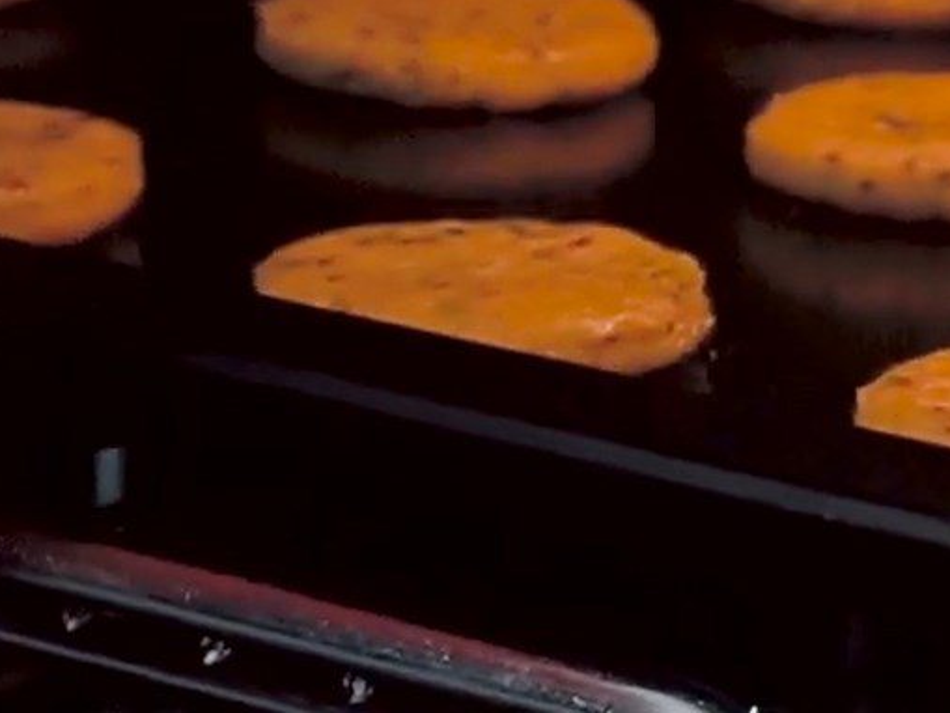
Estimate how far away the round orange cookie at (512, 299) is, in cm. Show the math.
Opposite edges: (276, 250), (709, 340)
True size ≈ 7.4 cm
Size in pixels = √((709 − 276)² + (340 − 250)²) = 442 px
Focal length ≈ 7190 px
Depth = focal length × true size ÷ size in pixels = 7190 × 7.4 ÷ 442 = 120.4 cm
